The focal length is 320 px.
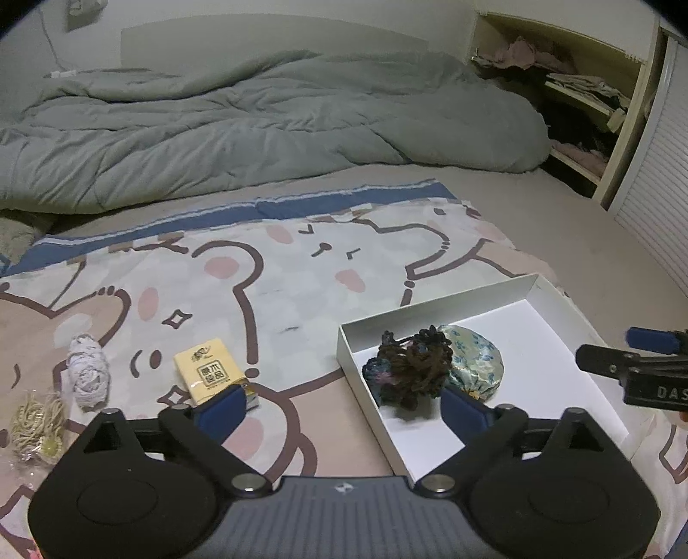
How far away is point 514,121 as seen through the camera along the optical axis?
834mm

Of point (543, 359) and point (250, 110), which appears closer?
point (543, 359)

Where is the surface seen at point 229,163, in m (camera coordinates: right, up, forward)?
(-0.224, 0.299, 0.557)

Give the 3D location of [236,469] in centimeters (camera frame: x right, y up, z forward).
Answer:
(-2.5, -3.6, 6.5)

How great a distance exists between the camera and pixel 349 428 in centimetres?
27.9

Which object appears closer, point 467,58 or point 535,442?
point 535,442

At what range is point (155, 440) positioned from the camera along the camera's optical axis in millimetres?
82

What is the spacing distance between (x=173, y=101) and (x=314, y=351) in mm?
747

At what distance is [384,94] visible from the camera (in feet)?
2.630

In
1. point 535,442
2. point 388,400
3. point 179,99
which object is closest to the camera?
point 535,442

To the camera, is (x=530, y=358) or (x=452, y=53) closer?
(x=530, y=358)

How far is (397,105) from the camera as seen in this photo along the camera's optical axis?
2.441 ft

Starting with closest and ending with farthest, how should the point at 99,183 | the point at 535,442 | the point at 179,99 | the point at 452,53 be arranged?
1. the point at 535,442
2. the point at 99,183
3. the point at 179,99
4. the point at 452,53

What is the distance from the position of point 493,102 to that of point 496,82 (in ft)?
1.380

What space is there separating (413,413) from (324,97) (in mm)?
739

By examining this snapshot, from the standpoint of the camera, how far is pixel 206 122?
569 millimetres

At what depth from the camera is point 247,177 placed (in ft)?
1.910

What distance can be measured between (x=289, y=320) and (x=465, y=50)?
1512 mm

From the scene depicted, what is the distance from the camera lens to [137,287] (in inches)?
13.61

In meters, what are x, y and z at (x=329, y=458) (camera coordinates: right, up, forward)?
(-0.012, -0.123, 0.256)

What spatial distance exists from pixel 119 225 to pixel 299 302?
0.390 m

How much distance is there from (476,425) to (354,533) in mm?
74

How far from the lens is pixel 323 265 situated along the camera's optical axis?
0.426m
